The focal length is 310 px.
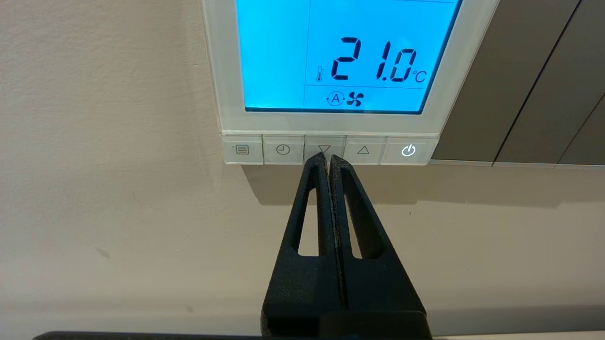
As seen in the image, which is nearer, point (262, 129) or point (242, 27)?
point (242, 27)

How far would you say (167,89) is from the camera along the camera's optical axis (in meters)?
0.121

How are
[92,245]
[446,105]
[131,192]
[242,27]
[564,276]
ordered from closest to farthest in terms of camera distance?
[242,27] < [446,105] < [131,192] < [92,245] < [564,276]

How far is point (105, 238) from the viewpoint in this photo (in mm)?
183

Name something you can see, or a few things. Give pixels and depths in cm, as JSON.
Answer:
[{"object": "buttons", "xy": [363, 149], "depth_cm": 12.4}, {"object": "down-arrow button", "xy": [324, 146], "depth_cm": 12.2}]

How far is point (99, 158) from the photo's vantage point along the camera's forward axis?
14.3 centimetres

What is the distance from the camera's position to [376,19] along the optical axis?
0.092 metres

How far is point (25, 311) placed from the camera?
238 mm

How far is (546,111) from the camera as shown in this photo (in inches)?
4.61

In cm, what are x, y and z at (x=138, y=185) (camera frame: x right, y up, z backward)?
(-8.4, -0.6, -15.5)

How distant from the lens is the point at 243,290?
0.766 feet

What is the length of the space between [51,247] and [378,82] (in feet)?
0.696

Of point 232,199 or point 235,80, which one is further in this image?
point 232,199

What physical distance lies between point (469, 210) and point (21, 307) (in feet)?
1.079

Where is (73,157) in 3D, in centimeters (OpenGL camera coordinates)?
(-10.7, 0.8, -14.2)

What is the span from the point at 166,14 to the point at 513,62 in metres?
0.120

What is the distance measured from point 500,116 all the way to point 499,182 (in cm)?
6.5

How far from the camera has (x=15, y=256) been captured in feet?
0.625
